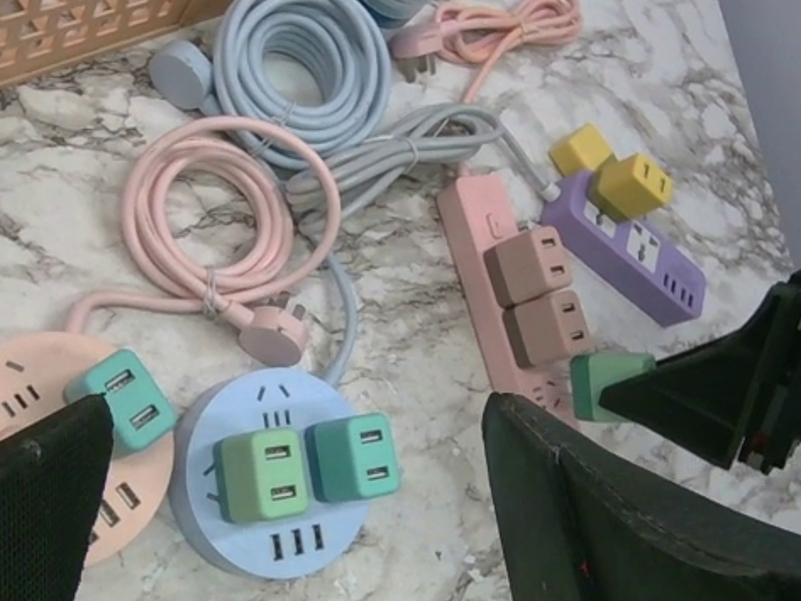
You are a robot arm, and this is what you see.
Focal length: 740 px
the green plug at (607, 374) less than 40 cm from the end effector fingertips
Yes or no?
=> yes
How far are you from the pink round socket at (7, 400)? Measure from the fingertips. No need to be exact. Use a full sentence.
=> Distance from the claw tips to the pink round socket at (7, 400) is estimated at 22 cm.
